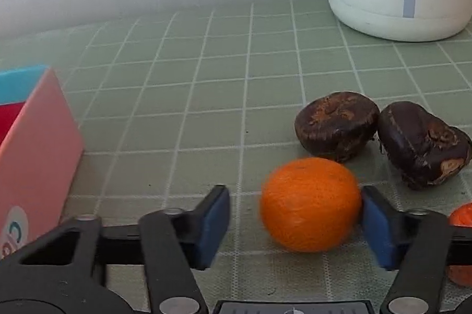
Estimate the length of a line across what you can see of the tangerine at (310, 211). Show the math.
True span: about 3.7 cm
Opposite edges: (310, 157), (310, 253)
Span in the image = 253 - 157 = 96 px
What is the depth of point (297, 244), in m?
0.137
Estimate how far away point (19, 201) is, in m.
0.128
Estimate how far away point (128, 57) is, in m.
0.291
